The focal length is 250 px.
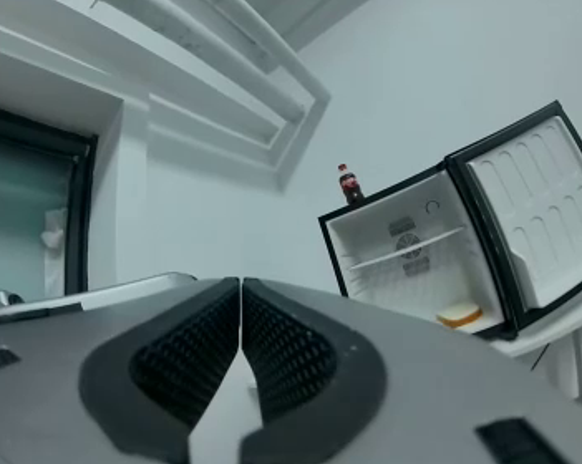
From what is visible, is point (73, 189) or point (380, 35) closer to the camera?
point (73, 189)

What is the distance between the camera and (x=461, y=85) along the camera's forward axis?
0.956m

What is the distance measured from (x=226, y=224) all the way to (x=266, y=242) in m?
0.263

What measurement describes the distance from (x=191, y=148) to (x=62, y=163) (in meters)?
0.555

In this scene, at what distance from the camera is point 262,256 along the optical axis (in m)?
1.203

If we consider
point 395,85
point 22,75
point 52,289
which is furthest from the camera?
point 395,85

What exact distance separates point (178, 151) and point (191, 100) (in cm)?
33.5

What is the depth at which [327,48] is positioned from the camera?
1349mm

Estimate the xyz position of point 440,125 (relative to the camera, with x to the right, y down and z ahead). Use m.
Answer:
(0.700, -0.442, 1.020)

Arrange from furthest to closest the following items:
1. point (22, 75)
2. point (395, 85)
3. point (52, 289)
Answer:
1. point (395, 85)
2. point (52, 289)
3. point (22, 75)

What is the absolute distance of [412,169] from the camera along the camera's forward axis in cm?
109.1

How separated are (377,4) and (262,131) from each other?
3.763 ft

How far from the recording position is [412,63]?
42.43 inches

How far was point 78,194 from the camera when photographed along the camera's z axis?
718mm

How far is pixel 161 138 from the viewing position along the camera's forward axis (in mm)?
861

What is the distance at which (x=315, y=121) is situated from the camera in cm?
137.9

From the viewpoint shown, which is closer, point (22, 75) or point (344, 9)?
point (22, 75)

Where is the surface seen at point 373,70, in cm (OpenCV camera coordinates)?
(49.7, -85.8, 119.1)

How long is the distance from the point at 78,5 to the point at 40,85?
33.3cm

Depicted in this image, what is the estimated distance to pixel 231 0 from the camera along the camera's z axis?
61.6cm

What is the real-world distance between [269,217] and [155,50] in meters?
0.981

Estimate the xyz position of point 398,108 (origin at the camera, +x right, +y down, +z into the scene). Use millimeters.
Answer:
(559, -578, 1123)

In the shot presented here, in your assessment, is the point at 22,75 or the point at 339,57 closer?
the point at 22,75
